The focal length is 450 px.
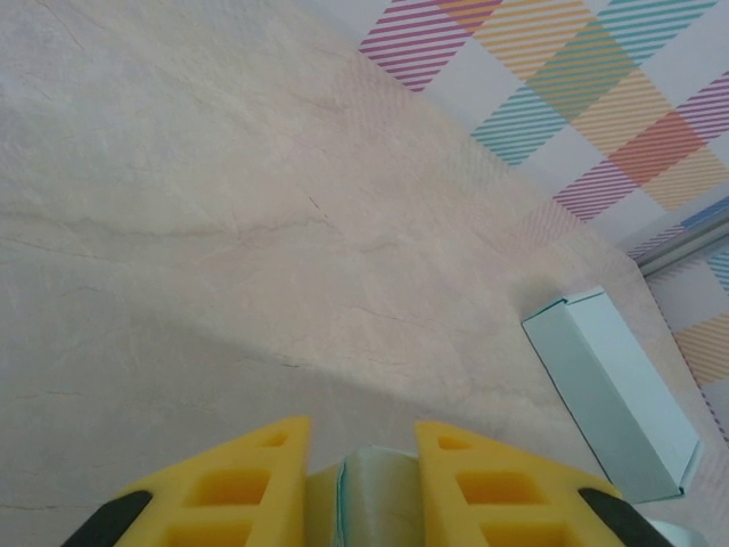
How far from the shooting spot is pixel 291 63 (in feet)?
1.177

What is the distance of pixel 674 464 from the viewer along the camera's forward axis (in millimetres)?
315

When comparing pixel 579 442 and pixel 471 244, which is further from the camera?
pixel 471 244

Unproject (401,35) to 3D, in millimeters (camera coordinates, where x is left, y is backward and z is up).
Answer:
(-45, -457, 246)

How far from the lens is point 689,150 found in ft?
1.908

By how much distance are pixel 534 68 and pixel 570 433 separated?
1.248 ft

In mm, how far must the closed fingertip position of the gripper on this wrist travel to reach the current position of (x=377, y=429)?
137

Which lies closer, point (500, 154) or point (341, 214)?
point (341, 214)

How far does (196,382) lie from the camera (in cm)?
17.9

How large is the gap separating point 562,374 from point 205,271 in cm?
28.1

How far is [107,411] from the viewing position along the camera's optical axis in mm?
155

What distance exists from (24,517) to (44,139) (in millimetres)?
150

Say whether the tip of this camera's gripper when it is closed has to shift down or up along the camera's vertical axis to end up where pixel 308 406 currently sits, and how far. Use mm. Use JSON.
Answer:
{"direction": "down", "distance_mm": 25}

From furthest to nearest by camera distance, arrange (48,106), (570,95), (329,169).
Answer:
(570,95) > (329,169) > (48,106)

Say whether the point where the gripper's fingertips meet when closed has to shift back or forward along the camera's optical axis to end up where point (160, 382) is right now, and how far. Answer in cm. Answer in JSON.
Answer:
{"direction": "forward", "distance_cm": 7.8}

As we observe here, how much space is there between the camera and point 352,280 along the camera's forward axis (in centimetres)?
26.9

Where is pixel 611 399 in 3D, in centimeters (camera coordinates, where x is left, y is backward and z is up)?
(-18.6, -32.6, -9.1)

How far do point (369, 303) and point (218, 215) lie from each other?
0.327 ft

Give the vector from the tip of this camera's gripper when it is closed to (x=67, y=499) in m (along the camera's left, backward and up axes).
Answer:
(0.090, -0.043, -0.034)

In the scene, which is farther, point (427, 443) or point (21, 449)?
point (21, 449)

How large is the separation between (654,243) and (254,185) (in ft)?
2.340

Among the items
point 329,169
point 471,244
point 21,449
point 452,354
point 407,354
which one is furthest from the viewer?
point 471,244

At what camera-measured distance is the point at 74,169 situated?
194mm

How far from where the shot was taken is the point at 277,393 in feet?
0.654

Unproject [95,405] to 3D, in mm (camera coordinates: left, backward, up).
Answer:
(91, -153, -45)

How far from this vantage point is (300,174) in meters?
0.291

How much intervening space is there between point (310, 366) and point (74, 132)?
0.506ft
